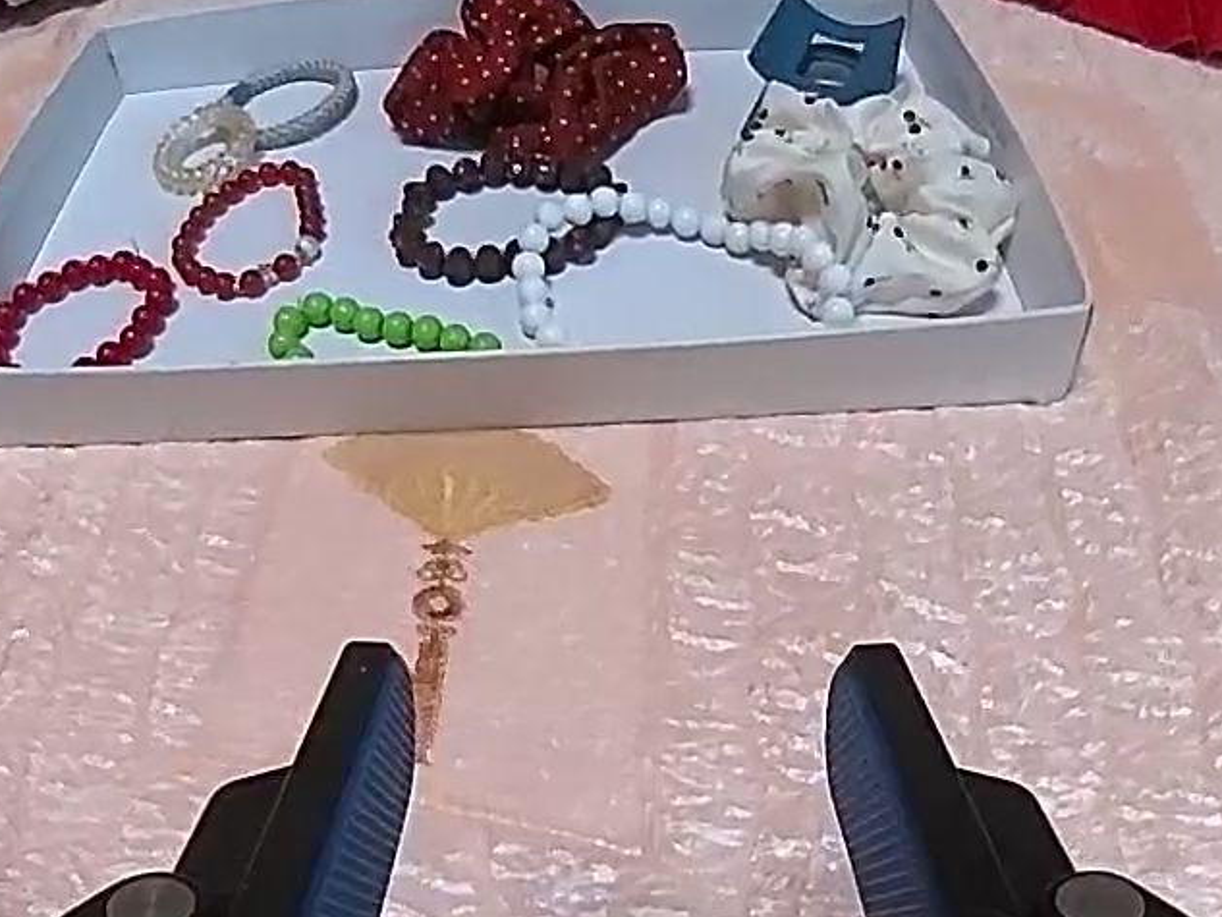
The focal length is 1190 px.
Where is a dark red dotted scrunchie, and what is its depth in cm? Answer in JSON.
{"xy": [533, 80], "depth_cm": 40.0}
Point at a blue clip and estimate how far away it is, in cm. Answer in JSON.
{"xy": [833, 60], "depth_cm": 43.3}
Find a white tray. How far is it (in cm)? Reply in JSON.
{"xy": [128, 402], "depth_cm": 30.8}
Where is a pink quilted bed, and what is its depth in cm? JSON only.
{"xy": [784, 746], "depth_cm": 24.9}
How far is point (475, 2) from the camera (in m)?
0.429
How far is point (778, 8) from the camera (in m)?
0.420
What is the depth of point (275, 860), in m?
0.084
